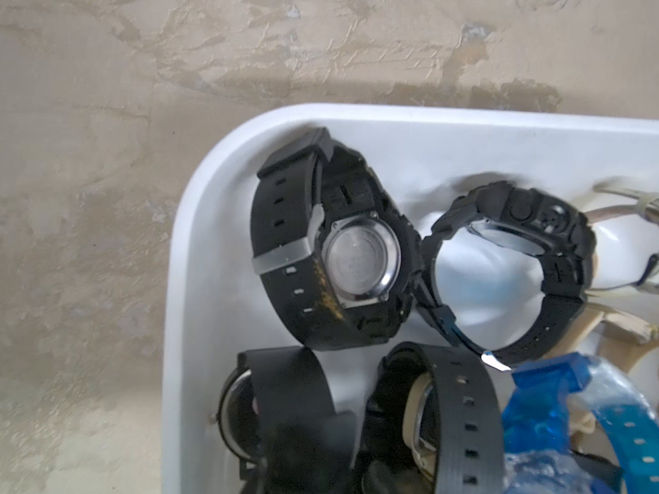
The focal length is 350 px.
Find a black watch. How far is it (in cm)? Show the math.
Position in the image: (505, 212)
Edges: (432, 232), (581, 311)
Apparent size = √((581 − 432)² + (311 − 232)²) = 169 px
Actual size ≈ 7.5 cm
Distance = focal length × actual size ÷ apparent size = 350 × 7.5 ÷ 169 = 15.5 cm
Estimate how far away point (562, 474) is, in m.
0.097
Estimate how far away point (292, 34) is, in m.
0.200
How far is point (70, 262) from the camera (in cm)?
16.7
